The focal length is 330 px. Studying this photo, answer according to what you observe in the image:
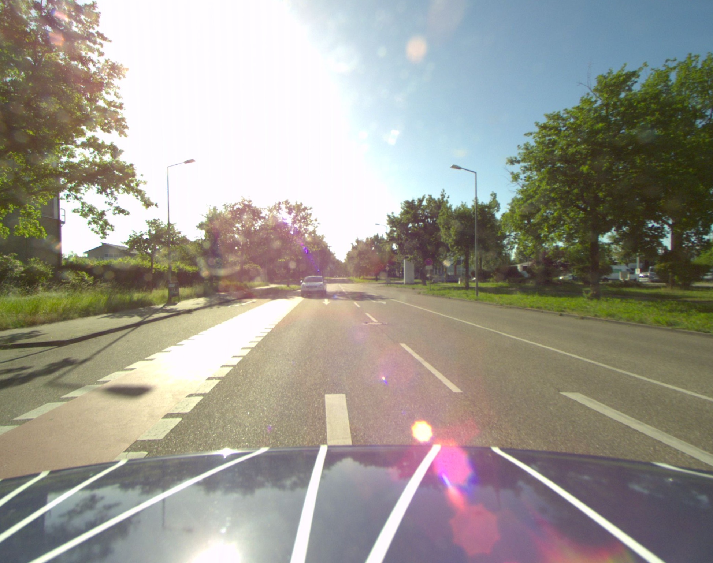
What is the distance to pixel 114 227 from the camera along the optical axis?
15.0m

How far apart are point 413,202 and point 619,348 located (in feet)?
107

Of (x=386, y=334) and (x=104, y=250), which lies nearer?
(x=386, y=334)

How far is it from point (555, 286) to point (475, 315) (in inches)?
859

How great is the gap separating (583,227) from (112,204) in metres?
19.2

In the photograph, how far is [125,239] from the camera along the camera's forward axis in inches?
822

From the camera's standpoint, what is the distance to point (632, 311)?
42.9 ft

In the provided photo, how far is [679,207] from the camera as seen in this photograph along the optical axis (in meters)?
13.2

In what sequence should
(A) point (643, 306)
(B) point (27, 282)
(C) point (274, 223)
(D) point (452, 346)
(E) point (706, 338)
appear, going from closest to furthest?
(D) point (452, 346) → (E) point (706, 338) → (A) point (643, 306) → (B) point (27, 282) → (C) point (274, 223)

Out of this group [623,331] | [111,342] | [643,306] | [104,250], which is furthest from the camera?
[104,250]

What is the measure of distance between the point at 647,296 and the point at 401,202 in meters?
23.6

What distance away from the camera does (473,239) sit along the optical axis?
2801 cm

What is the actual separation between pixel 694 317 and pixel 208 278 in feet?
129

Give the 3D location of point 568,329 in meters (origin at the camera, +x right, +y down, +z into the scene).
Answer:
(6.57, 1.50, 11.24)

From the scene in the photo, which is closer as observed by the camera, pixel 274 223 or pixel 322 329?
pixel 322 329

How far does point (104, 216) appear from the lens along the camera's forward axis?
47.3 ft

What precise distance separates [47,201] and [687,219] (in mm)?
26539

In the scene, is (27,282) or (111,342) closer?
(111,342)

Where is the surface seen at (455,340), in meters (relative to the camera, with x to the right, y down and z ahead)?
(2.43, 1.49, 8.77)

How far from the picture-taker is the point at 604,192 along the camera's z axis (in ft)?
45.8

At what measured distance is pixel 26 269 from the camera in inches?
716

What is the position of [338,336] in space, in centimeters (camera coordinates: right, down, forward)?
(-55, 150, 900)

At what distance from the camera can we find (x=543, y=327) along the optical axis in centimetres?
1147
